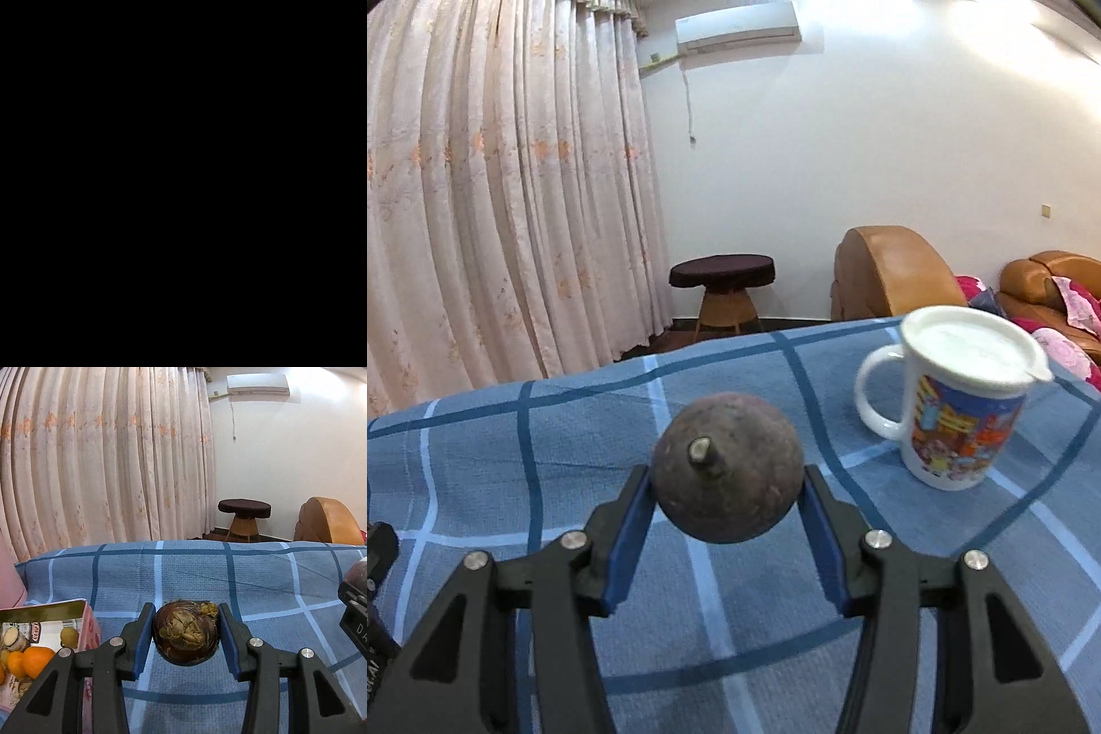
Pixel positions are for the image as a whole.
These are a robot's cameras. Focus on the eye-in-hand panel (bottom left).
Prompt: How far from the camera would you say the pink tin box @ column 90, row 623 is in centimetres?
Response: approximately 16.6 cm

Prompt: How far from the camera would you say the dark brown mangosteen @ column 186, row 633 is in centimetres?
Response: approximately 8.8 cm

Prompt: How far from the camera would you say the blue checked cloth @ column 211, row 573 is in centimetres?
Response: approximately 24.9 cm

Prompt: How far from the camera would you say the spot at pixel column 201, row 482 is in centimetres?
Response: approximately 204.8 cm

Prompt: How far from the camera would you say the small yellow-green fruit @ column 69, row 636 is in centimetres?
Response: approximately 15.9 cm

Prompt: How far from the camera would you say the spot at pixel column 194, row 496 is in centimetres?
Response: approximately 200.0 cm

